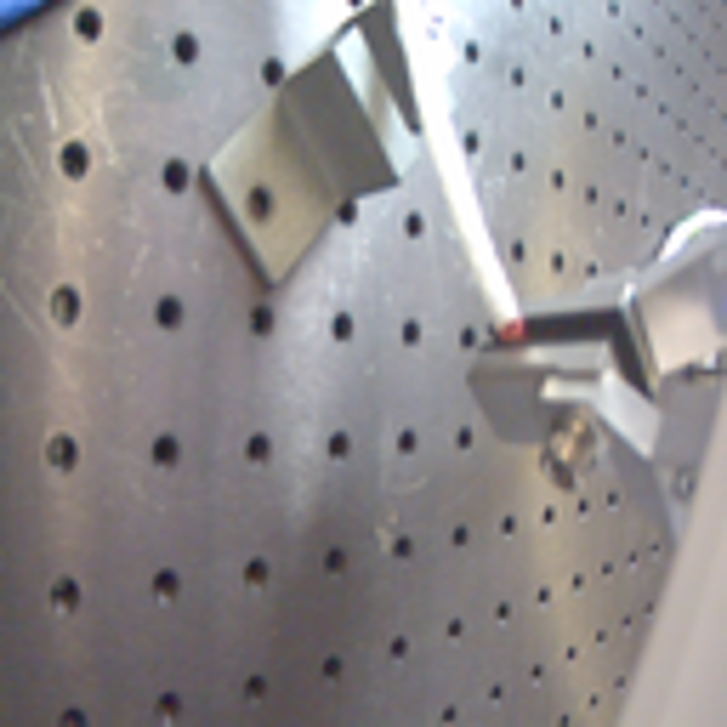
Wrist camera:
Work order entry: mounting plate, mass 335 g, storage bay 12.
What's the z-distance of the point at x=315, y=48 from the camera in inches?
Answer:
6.2 inches
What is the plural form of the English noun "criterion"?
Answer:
Criteria
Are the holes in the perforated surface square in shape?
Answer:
No, they are round.
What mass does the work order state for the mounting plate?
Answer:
The work order states a mass of 335 g.
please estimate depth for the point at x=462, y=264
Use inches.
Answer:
7.7 inches
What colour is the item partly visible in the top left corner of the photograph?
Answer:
Blue
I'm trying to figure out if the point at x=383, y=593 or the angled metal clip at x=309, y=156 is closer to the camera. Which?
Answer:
the angled metal clip at x=309, y=156
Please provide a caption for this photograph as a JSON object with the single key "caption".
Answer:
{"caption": "A bent metal bracket and a slender white item with a reddish tip in front of a perforated metal surface."}
